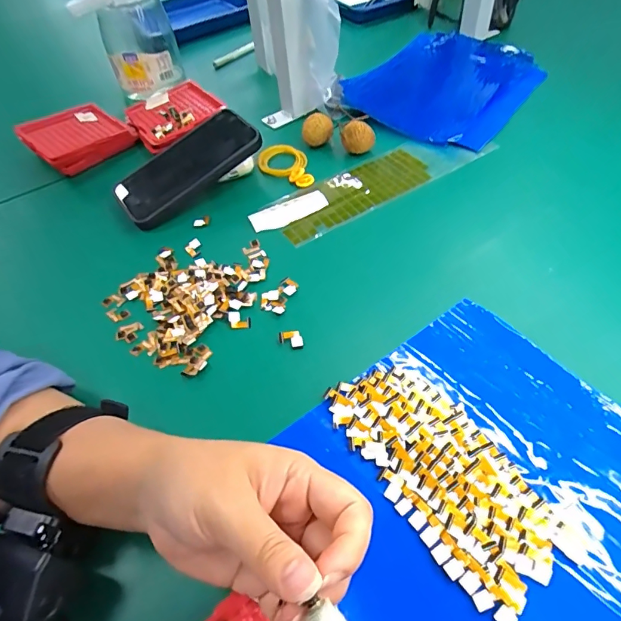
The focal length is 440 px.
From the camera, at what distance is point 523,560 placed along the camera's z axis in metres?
0.24

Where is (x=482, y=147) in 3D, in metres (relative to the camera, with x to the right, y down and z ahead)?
(0.195, -0.186, 0.498)

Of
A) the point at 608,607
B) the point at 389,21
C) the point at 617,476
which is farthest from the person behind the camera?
the point at 389,21

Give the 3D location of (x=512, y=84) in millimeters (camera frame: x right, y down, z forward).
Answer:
(265, -297, 574)

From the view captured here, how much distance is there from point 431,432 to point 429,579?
8.5 cm

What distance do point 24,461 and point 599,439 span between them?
0.34 m

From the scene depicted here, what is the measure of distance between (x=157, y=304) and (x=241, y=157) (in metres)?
0.18

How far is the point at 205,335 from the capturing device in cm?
35.2

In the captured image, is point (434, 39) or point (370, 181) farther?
point (434, 39)

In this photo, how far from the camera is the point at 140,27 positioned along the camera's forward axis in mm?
614

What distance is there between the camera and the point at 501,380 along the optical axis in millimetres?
316

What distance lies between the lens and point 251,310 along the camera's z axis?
36.8cm

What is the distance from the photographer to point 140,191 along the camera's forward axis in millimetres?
446

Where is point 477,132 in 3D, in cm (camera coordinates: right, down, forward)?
(19.2, -20.4, 50.3)

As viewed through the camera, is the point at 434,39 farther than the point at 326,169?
Yes

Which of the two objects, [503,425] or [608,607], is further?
[503,425]

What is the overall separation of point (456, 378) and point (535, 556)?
0.12 metres

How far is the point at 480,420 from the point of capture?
294 millimetres

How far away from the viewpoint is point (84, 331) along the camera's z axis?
0.41 meters

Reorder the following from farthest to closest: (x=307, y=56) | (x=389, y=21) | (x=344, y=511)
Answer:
(x=389, y=21), (x=307, y=56), (x=344, y=511)

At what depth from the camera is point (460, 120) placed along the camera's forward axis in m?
0.52

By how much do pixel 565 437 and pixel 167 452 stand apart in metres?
0.25

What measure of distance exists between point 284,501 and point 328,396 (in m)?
0.12
